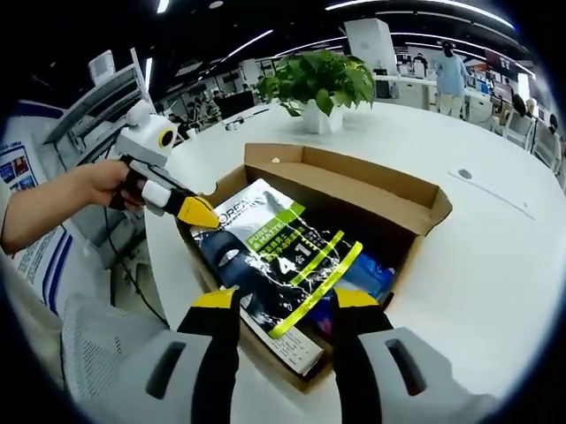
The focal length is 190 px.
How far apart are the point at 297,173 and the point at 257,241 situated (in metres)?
0.165

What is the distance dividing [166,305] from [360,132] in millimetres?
670

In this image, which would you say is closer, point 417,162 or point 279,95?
point 417,162

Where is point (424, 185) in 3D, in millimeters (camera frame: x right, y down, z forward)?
(222, -36, 231)

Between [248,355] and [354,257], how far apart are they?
164 millimetres

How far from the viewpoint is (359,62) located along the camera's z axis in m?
0.406

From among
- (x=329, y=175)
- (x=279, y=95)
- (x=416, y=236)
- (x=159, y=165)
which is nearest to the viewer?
(x=416, y=236)

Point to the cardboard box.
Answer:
[353, 190]

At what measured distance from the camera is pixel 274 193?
229mm

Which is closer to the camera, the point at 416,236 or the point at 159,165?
the point at 416,236

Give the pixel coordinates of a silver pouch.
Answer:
(283, 261)

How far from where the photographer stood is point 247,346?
0.173 m

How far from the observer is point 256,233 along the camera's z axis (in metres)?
0.191

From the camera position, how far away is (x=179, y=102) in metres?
4.804

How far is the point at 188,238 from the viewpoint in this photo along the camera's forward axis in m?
0.214

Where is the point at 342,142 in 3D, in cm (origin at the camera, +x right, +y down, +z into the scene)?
(16.9, -19.2, 49.7)

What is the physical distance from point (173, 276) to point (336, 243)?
0.288 metres

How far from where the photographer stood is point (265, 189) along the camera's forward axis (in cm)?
23.6

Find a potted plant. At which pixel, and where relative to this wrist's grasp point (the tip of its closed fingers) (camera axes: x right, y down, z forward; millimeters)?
[318, 83], offset (86, -408, 304)

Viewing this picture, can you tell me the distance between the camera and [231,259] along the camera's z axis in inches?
6.84
